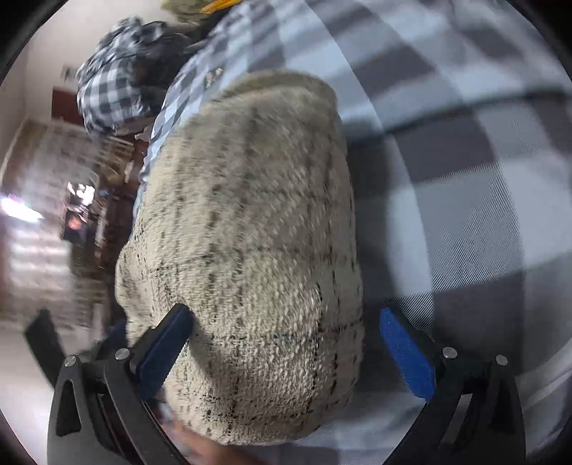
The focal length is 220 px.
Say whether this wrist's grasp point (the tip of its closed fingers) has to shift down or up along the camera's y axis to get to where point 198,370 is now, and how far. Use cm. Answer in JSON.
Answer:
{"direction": "down", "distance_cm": 3.2}

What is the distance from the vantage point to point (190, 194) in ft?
0.371

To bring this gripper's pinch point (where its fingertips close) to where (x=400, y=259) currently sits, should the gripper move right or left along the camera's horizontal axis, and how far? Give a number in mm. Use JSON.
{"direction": "right", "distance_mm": 76}

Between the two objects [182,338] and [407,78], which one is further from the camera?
[407,78]

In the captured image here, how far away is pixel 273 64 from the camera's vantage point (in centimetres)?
25.0

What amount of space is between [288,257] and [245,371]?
0.198 ft

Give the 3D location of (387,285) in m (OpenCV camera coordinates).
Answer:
(0.070, 0.029, 0.142)

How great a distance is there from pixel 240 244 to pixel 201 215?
28mm

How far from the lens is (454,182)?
0.120 meters

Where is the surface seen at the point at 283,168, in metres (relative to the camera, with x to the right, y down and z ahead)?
(-0.003, -0.040, 0.112)

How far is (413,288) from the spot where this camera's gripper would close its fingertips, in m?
0.084

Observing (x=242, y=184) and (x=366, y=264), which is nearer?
(x=242, y=184)

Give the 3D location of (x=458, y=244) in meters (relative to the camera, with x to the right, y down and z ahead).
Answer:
(0.114, 0.000, 0.116)

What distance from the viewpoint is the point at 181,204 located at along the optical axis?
0.114 metres

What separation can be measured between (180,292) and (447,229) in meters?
0.170

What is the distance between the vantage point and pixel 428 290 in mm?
125

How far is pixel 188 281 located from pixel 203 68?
627 millimetres

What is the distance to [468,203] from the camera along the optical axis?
0.113 metres

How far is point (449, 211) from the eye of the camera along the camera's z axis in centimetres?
12.1

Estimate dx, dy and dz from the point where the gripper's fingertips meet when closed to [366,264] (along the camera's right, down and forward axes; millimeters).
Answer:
(55, -22, 25)

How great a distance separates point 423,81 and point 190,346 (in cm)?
26.7

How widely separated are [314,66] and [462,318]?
294 millimetres

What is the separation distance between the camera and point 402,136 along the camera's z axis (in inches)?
5.68

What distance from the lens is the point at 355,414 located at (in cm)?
13.5

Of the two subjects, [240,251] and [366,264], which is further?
[366,264]
